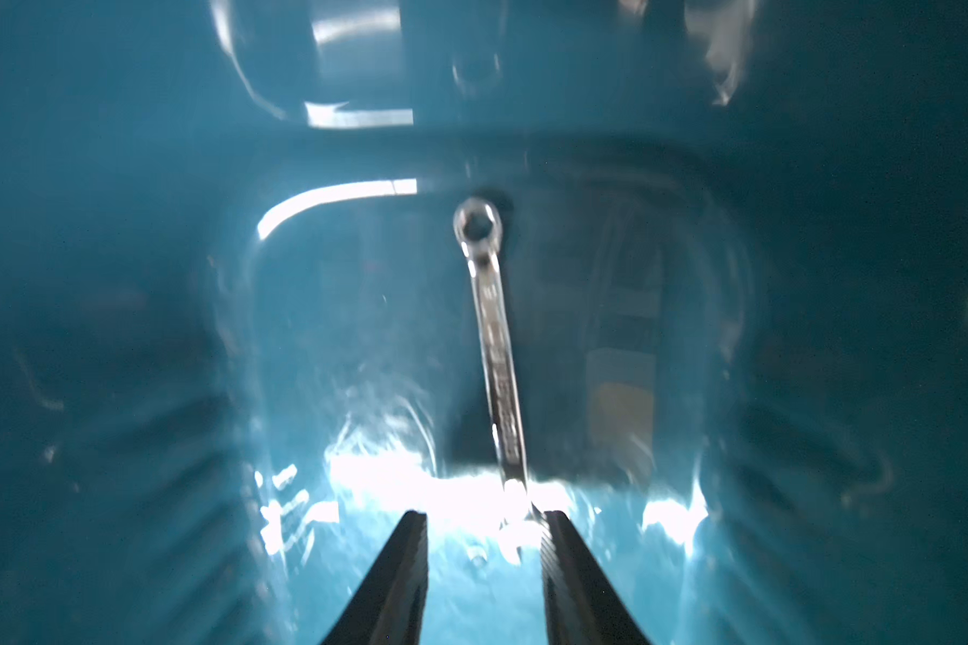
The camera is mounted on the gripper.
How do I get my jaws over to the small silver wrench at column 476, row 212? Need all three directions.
0.001m to the left, 0.070m up, 0.030m forward.
